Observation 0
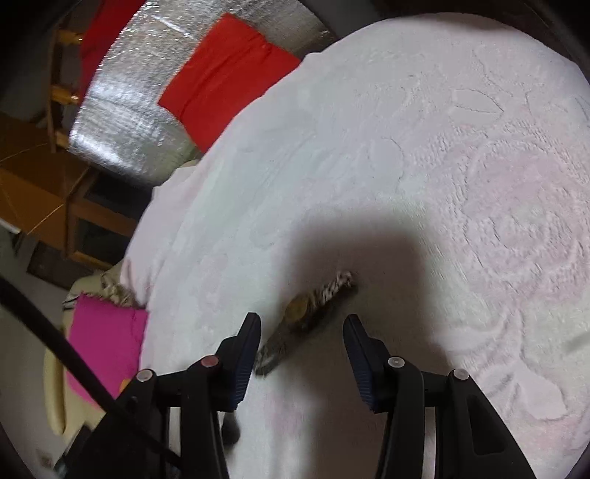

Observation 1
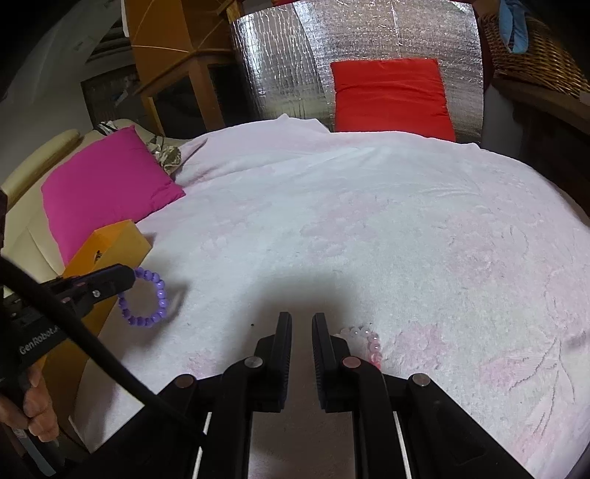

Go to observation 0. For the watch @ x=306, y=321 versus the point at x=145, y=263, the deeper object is the point at x=145, y=263.
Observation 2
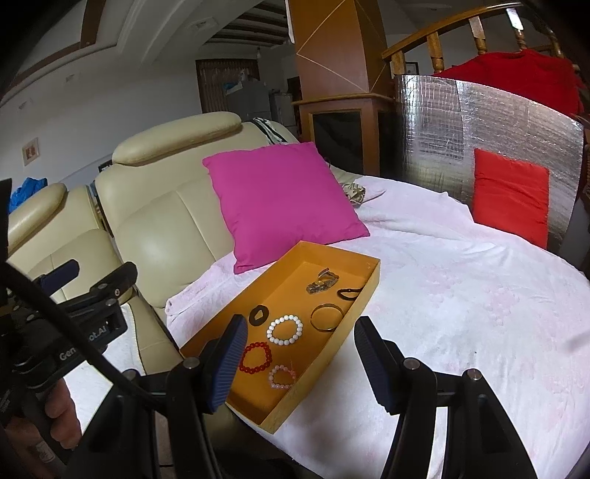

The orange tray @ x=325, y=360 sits 12.4 inches from the camera.
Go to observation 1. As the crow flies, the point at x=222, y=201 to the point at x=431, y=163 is 15.4 inches.
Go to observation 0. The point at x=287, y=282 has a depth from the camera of 6.9 inches.
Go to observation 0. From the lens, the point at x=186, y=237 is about 15.4 inches away.
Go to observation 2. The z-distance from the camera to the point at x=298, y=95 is 173.2 inches.
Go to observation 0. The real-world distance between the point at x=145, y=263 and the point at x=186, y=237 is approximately 10.8 inches.
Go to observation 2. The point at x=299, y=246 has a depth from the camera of 21.1 inches.
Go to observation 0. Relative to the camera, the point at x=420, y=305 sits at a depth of 4.2 inches.
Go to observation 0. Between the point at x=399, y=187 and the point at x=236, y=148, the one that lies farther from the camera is the point at x=236, y=148.
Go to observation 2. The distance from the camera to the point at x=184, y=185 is 24.5 inches.
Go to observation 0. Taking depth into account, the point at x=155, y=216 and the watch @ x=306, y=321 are 21.8 inches apart.
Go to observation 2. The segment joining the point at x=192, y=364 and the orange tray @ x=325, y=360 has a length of 10.6 inches.
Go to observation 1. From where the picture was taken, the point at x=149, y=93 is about 26.2 inches away.
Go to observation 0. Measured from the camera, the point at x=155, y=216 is 20.1 inches away.
